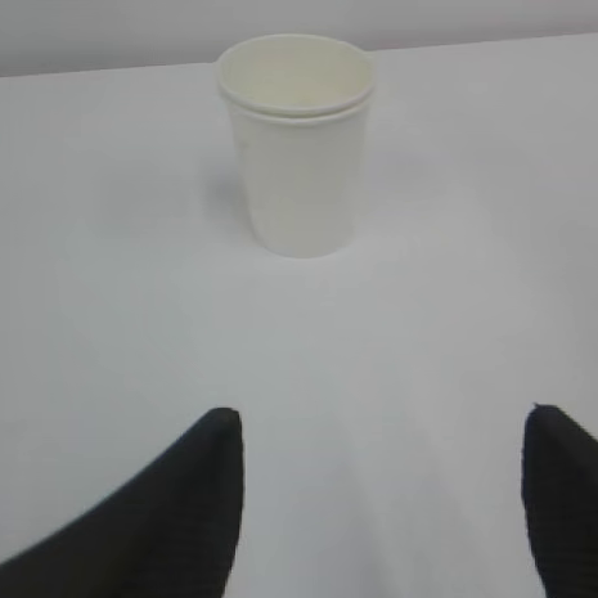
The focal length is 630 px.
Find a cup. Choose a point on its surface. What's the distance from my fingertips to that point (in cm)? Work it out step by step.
Where the fingertips would meet: pixel (383, 454), depth ≈ 12.0 cm
Cup: pixel (296, 90), depth ≈ 31.2 cm
Ahead = object depth - fingertip depth = 31.2 - 12.0 = 19.2 cm
Right of the fingertips ≈ -3.9 cm
Down from the fingertips ≈ -12.9 cm
Total distance = √(ahead² + right² + down²) = √(19.2² + (-3.9)² + (-12.9)²) = 23.5 cm
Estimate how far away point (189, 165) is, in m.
0.368
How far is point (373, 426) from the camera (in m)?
0.241
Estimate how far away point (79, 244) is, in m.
0.311
